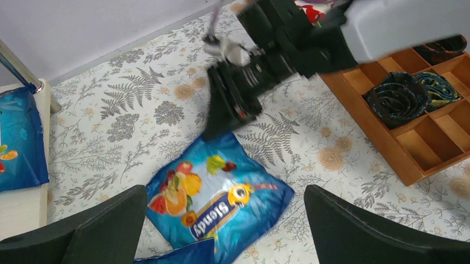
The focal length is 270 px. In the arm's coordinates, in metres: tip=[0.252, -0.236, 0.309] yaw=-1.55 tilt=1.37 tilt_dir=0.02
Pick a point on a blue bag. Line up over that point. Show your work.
Blue bag: pixel (217, 199)
Going straight down, the gripper lands at: (229, 256)
Gap right in the image: about -0.018 m
Gap up in the image: about 0.080 m
Image right, in the arm's axes = (cos(yaw), sin(yaw)) = (cos(-1.55), sin(-1.55)) = (0.021, -1.000)
Image up, in the arm's axes = (-sin(yaw), cos(yaw)) = (1.000, 0.021)
Move = gap right * image right + gap up * image up = -0.018 * (0.021, -1.000) + 0.080 * (1.000, 0.021) = (0.080, 0.020) m
Target = tip + move = (0.252, -0.236) + (0.080, 0.020) = (0.332, -0.216) m
Length of the move = sqrt(0.080^2 + 0.020^2) = 0.082 m
Lined up already (within 0.02 m)? 0.082 >= 0.02, so no
